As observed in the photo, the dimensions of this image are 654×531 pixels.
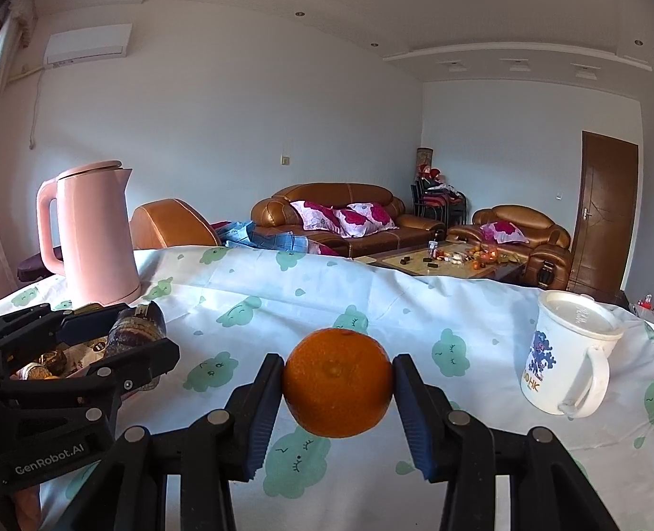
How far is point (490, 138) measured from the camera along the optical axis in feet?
11.24

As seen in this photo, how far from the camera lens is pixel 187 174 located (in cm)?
229.0

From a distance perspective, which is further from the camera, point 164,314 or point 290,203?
point 290,203

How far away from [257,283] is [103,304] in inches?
10.04

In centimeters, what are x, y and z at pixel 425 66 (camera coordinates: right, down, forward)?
(139.0, -295.2, 336.9)

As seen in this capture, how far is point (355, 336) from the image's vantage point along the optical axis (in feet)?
0.37

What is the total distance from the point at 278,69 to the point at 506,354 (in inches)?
126.62

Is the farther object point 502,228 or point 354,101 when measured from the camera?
point 354,101

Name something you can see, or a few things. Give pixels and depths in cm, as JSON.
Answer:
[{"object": "white lidded mug", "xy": [566, 362], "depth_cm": 17.2}, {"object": "gold tin", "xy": [91, 348], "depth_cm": 25.9}, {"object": "orange", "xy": [338, 381], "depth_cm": 9.8}]

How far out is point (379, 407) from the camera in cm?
9.9

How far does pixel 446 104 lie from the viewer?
3.81 meters

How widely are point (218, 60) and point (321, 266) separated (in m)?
2.80

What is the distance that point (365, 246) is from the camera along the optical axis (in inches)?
97.27

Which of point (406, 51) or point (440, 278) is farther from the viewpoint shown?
point (406, 51)

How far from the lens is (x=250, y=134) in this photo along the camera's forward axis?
2580 mm

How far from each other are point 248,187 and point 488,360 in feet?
9.02

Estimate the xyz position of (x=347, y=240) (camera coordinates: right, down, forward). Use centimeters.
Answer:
(16.6, -20.7, 241.1)

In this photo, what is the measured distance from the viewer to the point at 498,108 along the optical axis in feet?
10.56
